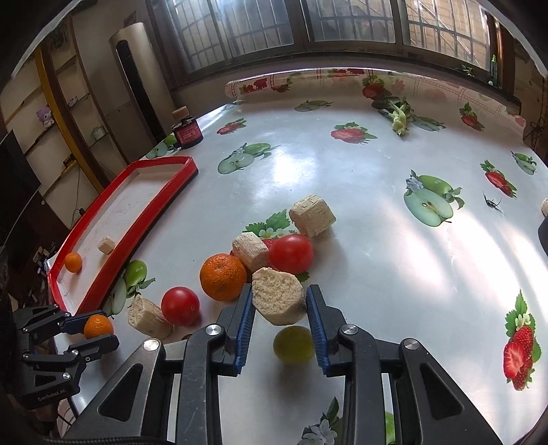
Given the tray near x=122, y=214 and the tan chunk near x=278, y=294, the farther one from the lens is the tray.
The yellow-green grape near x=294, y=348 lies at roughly 12.8 cm from the camera.
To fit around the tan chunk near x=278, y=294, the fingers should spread 2.7 cm.
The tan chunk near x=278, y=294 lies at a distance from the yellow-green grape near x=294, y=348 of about 5.2 cm.
